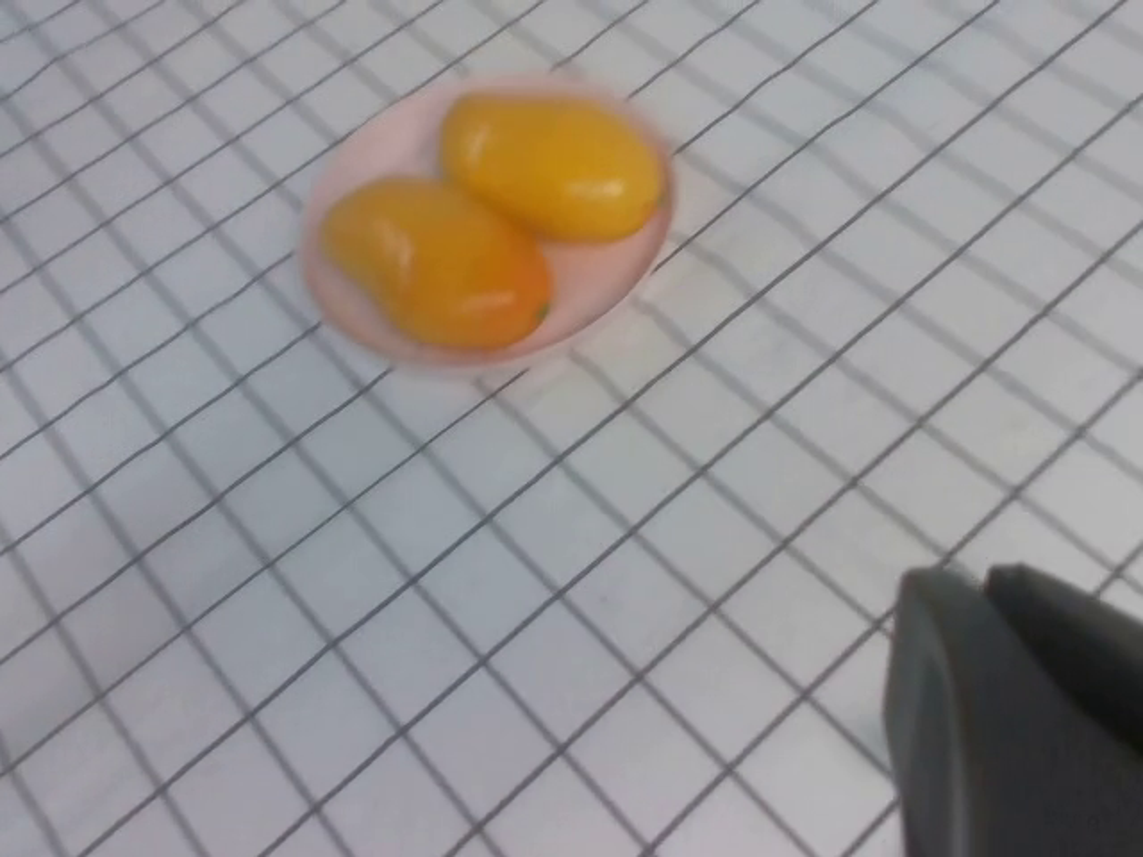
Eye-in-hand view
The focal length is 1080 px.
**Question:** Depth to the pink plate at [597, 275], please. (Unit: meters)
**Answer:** Looks like 0.514 m.

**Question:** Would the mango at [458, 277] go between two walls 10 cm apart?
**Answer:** yes

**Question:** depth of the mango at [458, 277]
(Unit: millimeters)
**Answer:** Estimated at 455 mm.

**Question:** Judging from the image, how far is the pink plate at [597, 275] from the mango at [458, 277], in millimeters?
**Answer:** About 85 mm, straight-line.

